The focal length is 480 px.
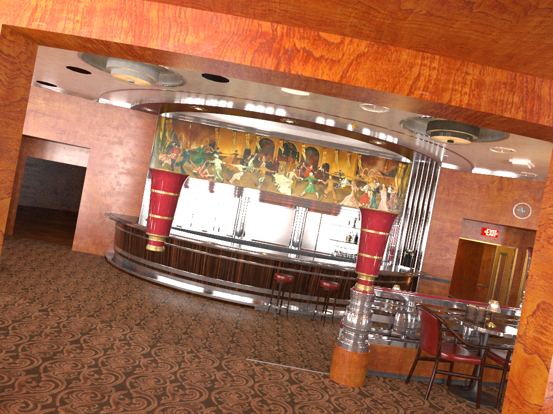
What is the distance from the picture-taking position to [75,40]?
2.18m

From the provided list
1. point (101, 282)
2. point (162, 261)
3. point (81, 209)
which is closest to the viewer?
point (101, 282)

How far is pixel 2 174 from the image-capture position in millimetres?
2318

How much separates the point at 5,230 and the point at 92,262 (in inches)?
121

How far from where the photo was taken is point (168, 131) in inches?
457

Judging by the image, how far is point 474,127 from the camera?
729cm

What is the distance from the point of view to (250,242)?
11.4 meters

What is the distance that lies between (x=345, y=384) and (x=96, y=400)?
218 cm

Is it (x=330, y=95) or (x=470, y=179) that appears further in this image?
(x=470, y=179)

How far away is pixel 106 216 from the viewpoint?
10551 mm

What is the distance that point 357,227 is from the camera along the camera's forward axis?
11.6m

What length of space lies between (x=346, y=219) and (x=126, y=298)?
6.03m

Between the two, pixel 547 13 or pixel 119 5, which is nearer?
pixel 547 13

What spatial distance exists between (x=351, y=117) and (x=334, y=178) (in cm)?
368

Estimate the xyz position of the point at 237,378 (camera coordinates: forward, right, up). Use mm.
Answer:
(4017, -324, -1387)

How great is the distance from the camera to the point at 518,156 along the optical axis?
8692 mm

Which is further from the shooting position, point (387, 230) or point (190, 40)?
point (387, 230)

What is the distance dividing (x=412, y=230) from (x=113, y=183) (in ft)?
23.7

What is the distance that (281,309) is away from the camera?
8.67m

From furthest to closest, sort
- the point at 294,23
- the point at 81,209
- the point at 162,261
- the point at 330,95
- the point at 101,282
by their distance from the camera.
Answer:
the point at 81,209 > the point at 162,261 > the point at 101,282 > the point at 330,95 > the point at 294,23

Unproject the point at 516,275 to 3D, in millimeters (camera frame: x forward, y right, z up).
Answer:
(11898, 5951, -1532)

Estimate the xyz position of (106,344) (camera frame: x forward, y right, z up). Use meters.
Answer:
(4.25, -1.51, -1.16)

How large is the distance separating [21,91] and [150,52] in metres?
0.72
